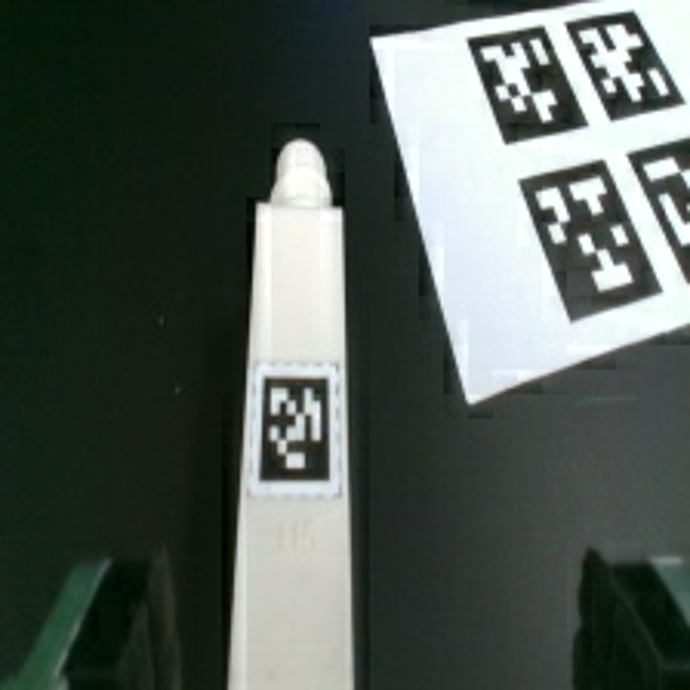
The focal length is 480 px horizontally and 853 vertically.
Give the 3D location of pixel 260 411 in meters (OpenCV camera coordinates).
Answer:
(-0.027, 0.012, 0.145)

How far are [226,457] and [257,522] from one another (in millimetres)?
44

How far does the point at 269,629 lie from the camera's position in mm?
123

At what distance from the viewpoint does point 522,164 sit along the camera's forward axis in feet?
0.77

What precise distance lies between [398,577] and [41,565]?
0.376 feet

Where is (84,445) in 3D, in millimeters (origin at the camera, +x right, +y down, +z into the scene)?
(-92, 21, 170)

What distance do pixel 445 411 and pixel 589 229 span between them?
9.4 cm

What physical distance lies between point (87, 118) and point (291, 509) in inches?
6.32

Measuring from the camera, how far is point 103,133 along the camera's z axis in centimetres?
22.1

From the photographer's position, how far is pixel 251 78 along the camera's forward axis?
0.24m

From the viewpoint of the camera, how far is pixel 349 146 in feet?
0.76

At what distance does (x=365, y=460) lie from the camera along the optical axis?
17.6cm

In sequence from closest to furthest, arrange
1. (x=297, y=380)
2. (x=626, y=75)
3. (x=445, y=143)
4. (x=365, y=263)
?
1. (x=297, y=380)
2. (x=365, y=263)
3. (x=445, y=143)
4. (x=626, y=75)

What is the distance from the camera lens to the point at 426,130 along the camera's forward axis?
0.782ft

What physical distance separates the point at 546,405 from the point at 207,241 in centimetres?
14.2

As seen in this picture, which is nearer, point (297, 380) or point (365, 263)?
point (297, 380)

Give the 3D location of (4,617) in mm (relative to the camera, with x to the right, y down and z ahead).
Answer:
(-106, 48, 149)

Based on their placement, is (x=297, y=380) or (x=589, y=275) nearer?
(x=297, y=380)

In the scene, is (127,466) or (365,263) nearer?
(127,466)

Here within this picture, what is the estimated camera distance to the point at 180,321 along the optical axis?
0.19m

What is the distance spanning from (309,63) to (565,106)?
5.22 inches

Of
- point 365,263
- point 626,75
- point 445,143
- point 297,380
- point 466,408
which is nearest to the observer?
point 297,380

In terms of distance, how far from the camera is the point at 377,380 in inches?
7.39
